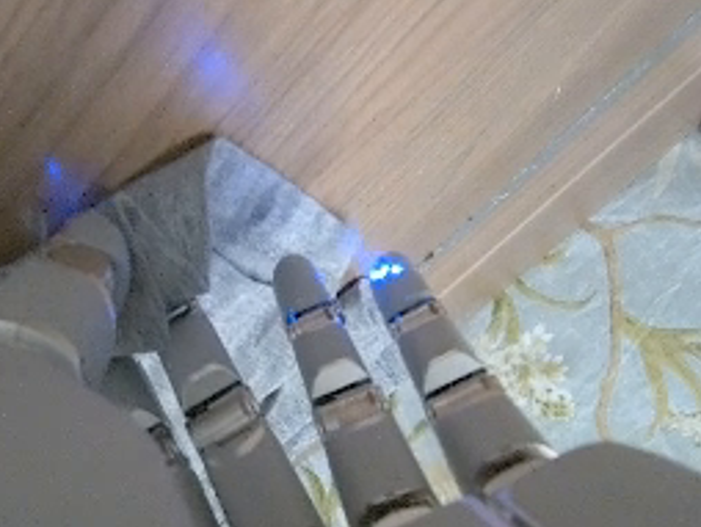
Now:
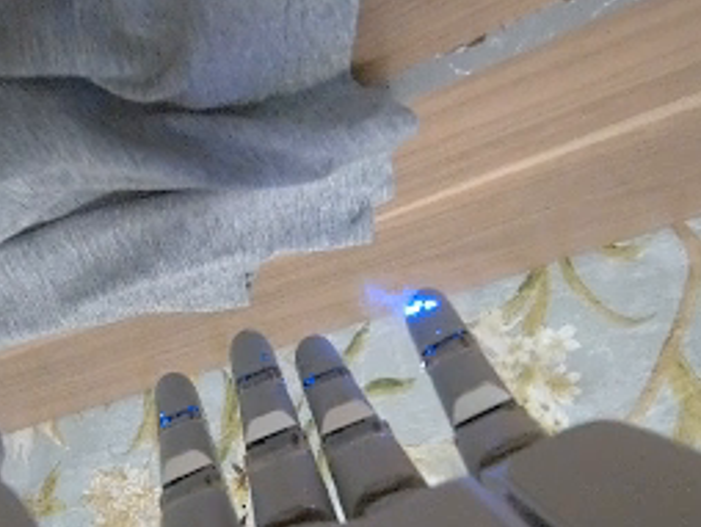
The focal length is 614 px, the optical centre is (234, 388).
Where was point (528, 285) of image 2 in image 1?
[498, 308]
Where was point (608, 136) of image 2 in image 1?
[516, 231]
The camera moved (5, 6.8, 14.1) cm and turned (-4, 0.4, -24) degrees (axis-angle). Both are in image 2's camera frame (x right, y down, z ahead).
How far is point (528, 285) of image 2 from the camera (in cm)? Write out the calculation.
Same point in image 1: (498, 308)
Lens distortion: small, but non-square pixels can throw off triangulation
Depth by eye ≈ 45.5 cm
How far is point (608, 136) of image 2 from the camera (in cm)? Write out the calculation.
Same point in image 1: (516, 231)
Lens distortion: small, but non-square pixels can throw off triangulation
Depth by eye ≈ 29.4 cm
